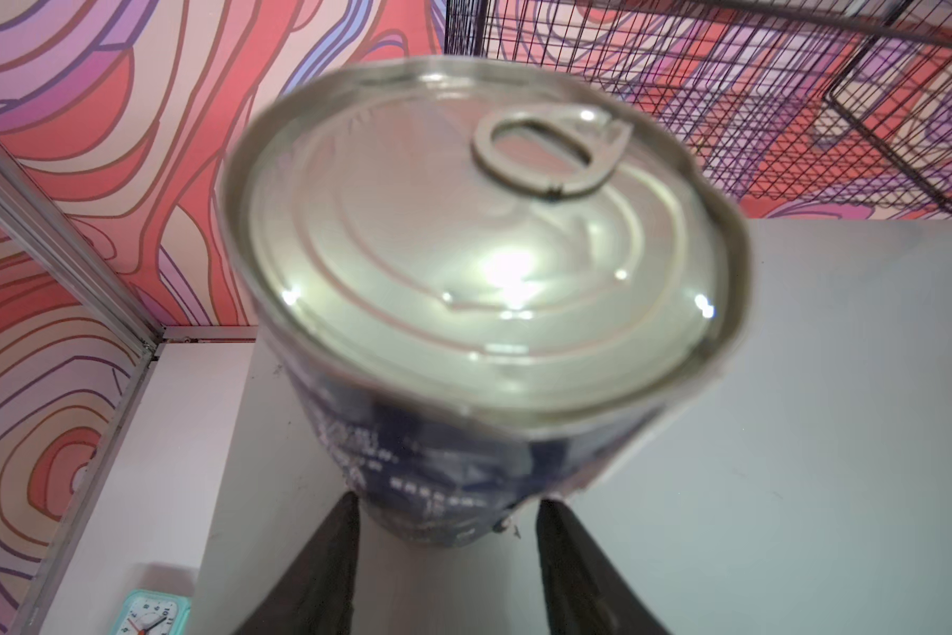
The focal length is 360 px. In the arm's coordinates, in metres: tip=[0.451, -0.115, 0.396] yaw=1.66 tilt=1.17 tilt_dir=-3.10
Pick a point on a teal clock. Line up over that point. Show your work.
Teal clock: at (153, 614)
Where the gripper would land: (434, 538)
Error right in the picture ≈ -0.241 m
Error up in the picture ≈ -0.008 m
Picture right, in the arm's axes = (cos(yaw), sin(yaw)) = (cos(1.66), sin(1.66)) = (-0.089, 0.996)
Picture up, in the arm's axes = (-sin(yaw), cos(yaw)) = (-0.996, -0.089)
Move = error right · picture right + error up · picture up = -0.241 · (-0.089, 0.996) + (-0.008) · (-0.996, -0.089) = (0.029, -0.239) m
Goal = tip + move = (0.451, -0.115) + (0.029, -0.239) = (0.480, -0.354) m
Length of the move = √(0.029² + (-0.239)²) = 0.241 m
Lined up to begin with (within 0.02 m)? 0.241 ≥ 0.02, so no
